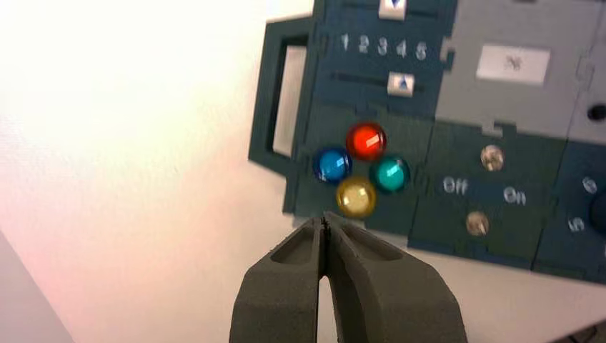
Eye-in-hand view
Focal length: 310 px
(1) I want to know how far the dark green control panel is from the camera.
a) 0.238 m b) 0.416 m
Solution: a
